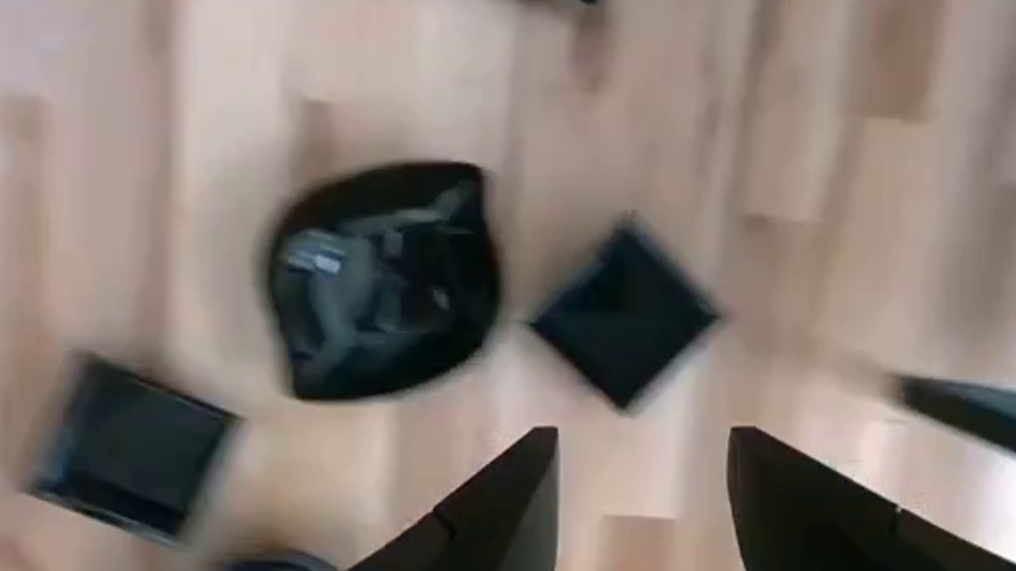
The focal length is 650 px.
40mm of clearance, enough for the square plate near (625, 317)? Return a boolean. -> False
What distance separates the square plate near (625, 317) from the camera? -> 280mm.
